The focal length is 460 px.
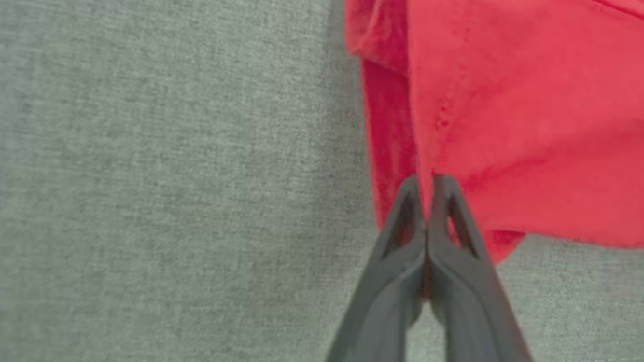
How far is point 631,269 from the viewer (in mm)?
148

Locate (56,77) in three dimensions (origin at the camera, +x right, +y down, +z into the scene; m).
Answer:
(-0.062, -0.025, 0.118)

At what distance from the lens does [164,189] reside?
0.12 metres

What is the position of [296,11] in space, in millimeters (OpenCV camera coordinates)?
(-8, -49, 131)

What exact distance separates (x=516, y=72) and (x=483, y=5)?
0.03m

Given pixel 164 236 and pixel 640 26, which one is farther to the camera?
pixel 640 26

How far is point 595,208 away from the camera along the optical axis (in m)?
0.14

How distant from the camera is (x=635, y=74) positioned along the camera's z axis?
143 mm

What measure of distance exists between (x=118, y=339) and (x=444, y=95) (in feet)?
0.33

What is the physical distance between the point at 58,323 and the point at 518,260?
0.405 feet

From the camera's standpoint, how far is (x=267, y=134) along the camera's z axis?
127 mm

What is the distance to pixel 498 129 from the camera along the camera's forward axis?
0.433 ft

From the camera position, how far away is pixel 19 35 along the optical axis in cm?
11.7

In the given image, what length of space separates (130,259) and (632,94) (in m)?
0.16

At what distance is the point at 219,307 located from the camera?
0.400 ft

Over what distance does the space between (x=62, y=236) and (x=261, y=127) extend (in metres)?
0.05

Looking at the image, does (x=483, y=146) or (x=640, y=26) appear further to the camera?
(x=640, y=26)

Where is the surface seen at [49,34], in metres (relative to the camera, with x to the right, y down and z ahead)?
(-0.064, -0.035, 0.119)

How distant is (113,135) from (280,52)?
0.151 feet

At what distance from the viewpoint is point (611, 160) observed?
14.1cm

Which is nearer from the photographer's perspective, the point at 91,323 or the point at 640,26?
the point at 91,323
